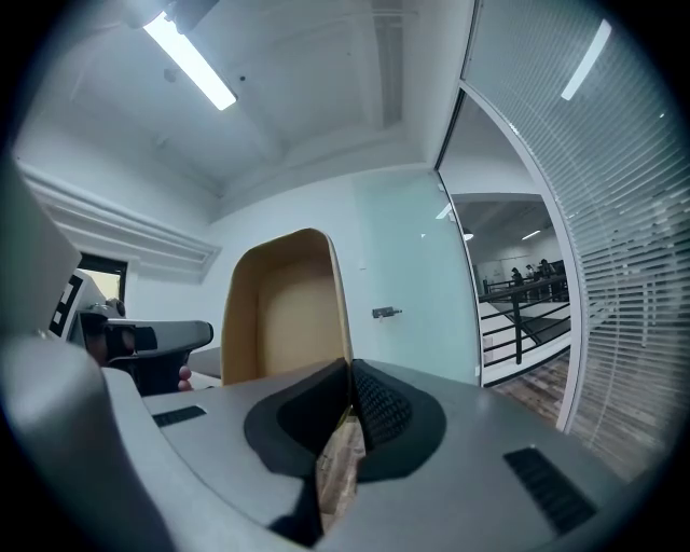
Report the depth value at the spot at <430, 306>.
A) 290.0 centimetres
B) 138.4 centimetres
B
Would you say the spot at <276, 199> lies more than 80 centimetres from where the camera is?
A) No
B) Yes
B
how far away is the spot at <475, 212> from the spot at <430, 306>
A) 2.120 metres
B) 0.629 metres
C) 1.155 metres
A
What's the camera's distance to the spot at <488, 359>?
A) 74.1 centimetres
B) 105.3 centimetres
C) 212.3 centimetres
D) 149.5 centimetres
D
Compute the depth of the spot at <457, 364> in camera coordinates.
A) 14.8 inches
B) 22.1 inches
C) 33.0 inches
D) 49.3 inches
D
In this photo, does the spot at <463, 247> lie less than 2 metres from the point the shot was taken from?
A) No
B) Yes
B
